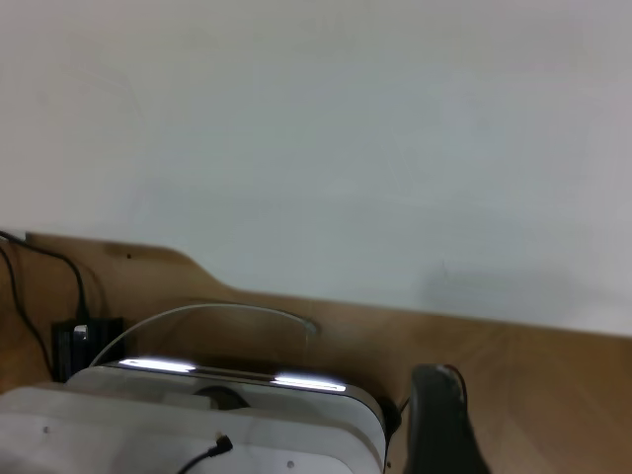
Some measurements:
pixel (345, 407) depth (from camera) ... 16 in
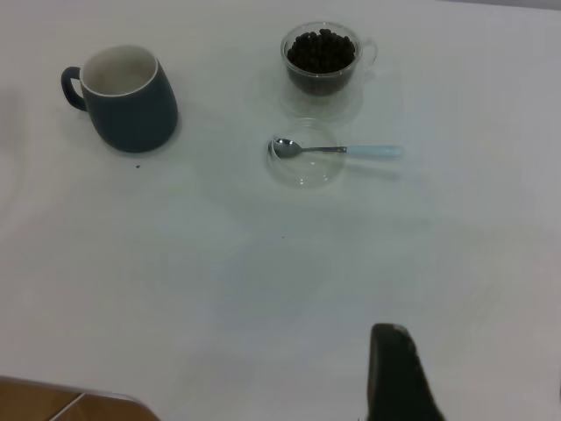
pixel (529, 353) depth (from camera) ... 19 in
